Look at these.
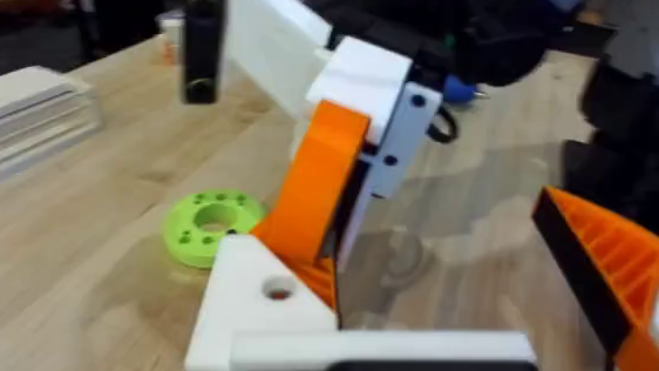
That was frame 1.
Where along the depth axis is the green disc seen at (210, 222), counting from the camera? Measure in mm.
The depth is 400 millimetres.
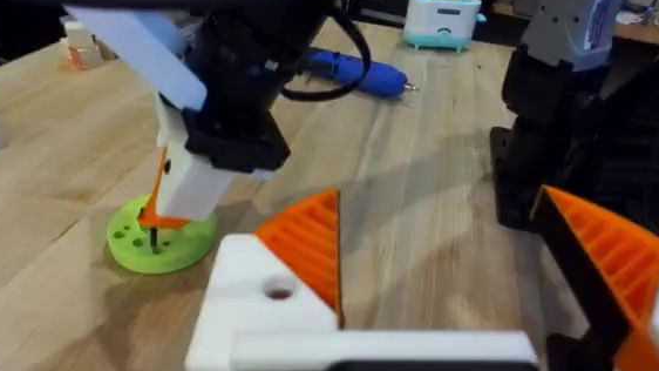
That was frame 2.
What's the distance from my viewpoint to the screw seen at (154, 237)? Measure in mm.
About 339 millimetres.
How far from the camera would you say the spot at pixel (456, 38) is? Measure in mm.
Looks like 806 millimetres.
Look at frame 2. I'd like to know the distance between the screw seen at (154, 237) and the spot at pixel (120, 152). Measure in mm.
Looks like 184 millimetres.
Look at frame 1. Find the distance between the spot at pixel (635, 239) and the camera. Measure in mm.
Estimated at 133 millimetres.
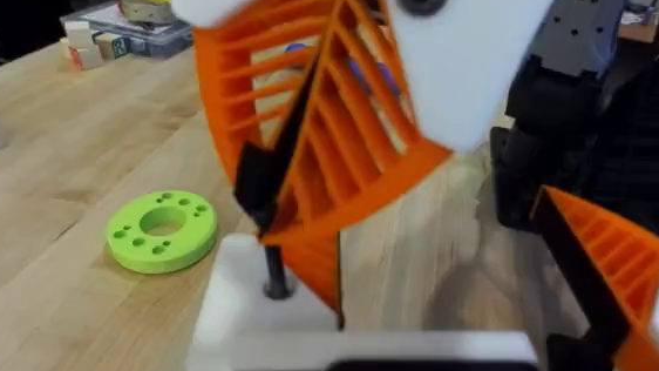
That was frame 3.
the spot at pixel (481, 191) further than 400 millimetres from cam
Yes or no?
Yes.
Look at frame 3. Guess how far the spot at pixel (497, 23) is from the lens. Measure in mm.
95 millimetres.
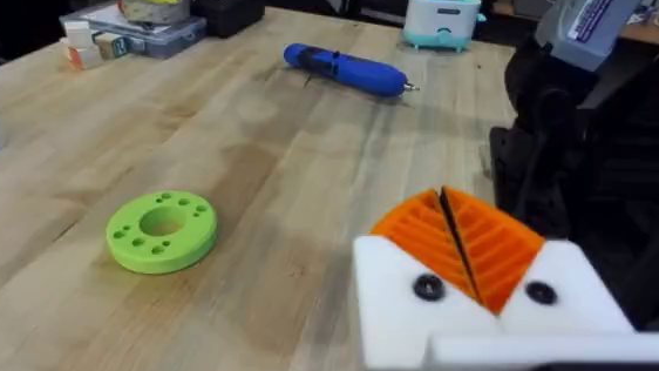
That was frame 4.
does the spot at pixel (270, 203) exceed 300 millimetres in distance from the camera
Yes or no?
Yes.
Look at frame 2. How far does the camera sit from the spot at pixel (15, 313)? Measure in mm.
Somewhere near 310 millimetres.
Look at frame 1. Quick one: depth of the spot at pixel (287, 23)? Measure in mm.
Somewhere near 241 millimetres.
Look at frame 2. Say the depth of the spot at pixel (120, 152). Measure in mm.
The camera is 476 millimetres from the spot at pixel (120, 152).
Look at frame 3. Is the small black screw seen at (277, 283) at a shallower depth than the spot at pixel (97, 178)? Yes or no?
Yes.
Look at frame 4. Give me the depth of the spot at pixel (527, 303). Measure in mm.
It's 110 millimetres away.
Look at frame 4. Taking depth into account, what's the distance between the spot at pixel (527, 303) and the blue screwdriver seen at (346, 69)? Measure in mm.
Just about 565 millimetres.
